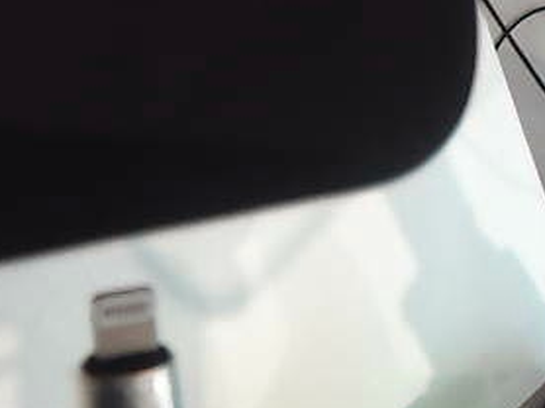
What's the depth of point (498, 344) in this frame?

Close to 41 cm.

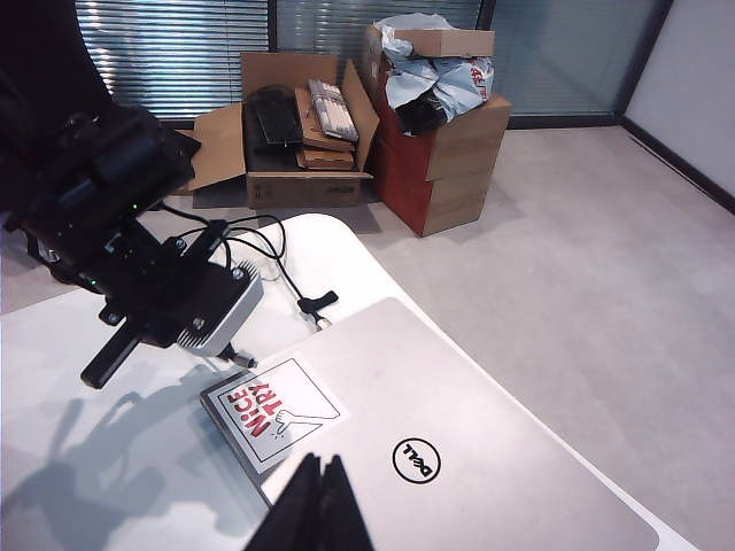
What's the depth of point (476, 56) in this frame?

Close to 159 cm.

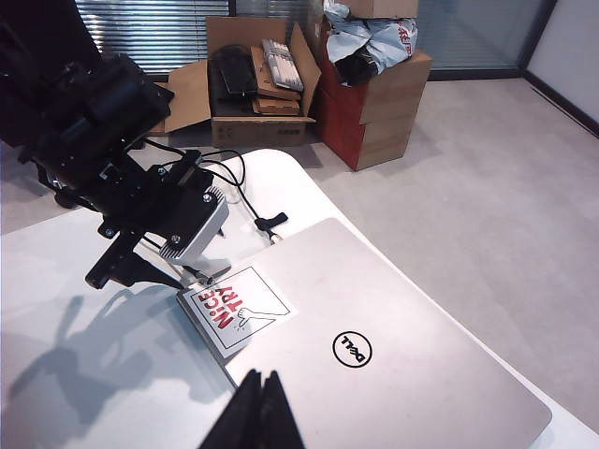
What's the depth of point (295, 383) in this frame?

Close to 40 cm.

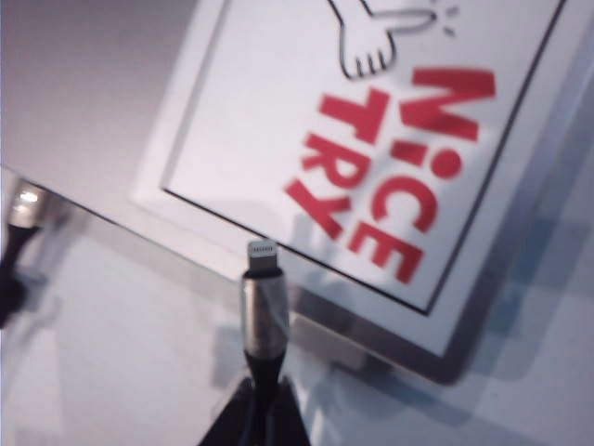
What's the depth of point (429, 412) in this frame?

Close to 11 cm.

